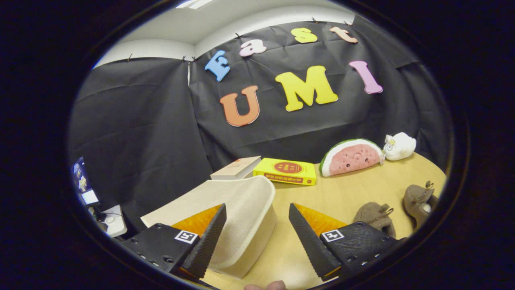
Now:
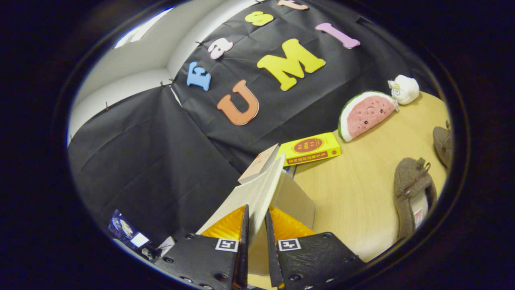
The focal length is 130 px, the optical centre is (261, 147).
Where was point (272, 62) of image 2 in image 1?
[290, 80]
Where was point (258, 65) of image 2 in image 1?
[276, 78]
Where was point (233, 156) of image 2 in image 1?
[212, 151]
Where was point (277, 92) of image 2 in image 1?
[280, 109]
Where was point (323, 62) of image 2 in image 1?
[336, 98]
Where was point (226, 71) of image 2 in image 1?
[245, 71]
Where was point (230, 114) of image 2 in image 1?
[228, 111]
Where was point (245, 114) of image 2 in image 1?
[242, 117]
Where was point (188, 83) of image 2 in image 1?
[206, 67]
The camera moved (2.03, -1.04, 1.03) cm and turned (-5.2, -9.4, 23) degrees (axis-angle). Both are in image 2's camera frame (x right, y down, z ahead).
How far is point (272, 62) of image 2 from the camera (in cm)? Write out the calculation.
Same point in image 1: (290, 80)
Lens distortion: too large to triangulate
Depth: about 65.7 cm
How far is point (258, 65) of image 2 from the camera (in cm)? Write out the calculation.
Same point in image 1: (276, 78)
Lens distortion: too large to triangulate
Depth: about 69.9 cm
